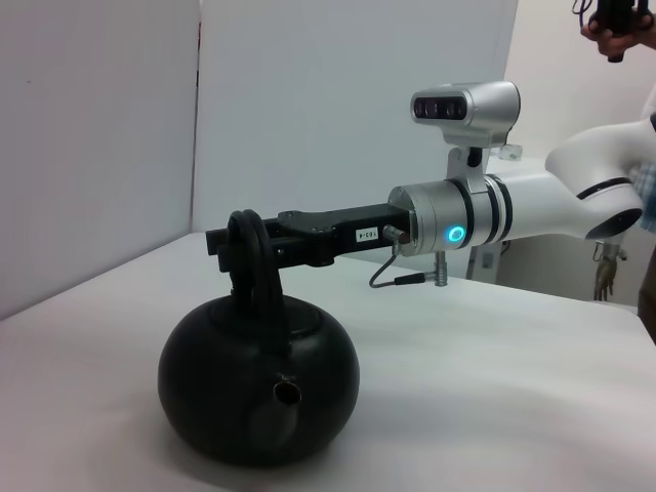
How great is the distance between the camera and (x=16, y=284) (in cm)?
58.1

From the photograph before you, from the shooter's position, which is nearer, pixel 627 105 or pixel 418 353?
pixel 418 353

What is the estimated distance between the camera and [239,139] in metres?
0.844

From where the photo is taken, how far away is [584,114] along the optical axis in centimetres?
240.4

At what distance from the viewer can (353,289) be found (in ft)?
2.401

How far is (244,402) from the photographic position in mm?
351

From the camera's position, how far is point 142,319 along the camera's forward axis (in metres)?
0.598

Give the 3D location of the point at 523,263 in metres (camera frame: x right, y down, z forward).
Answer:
(0.779, 0.060, 2.415)

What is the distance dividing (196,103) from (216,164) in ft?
0.280

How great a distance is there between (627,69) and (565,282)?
2.679ft

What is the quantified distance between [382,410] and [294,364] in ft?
0.459

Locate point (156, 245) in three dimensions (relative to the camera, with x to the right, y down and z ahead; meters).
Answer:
(-0.212, -0.004, 0.807)

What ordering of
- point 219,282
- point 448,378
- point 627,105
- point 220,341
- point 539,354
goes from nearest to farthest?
point 220,341 → point 448,378 → point 539,354 → point 219,282 → point 627,105

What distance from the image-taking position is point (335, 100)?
0.796 metres

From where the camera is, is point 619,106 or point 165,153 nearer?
point 165,153

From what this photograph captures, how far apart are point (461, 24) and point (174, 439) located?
0.563 metres

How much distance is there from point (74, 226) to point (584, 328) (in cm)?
55.1

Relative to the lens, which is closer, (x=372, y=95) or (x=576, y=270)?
(x=372, y=95)

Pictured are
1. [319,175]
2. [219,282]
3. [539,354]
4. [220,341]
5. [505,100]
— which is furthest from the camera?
[319,175]

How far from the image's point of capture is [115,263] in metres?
0.726

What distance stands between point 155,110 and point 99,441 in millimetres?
449

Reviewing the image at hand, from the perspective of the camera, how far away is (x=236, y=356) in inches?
14.16

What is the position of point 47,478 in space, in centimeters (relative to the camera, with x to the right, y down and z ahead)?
(-16.1, 13.6, 37.2)
